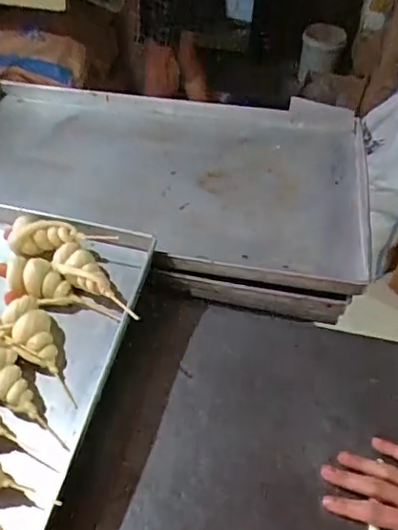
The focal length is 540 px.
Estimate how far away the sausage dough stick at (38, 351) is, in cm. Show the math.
Edges: (10, 302), (77, 407)
True span ≈ 13.0 cm
Span in the image = √((77 − 10)² + (407 − 302)²) = 125 px
Distance = focal length × true span / span in the image = 540 × 13.0 / 125 = 56.2 cm
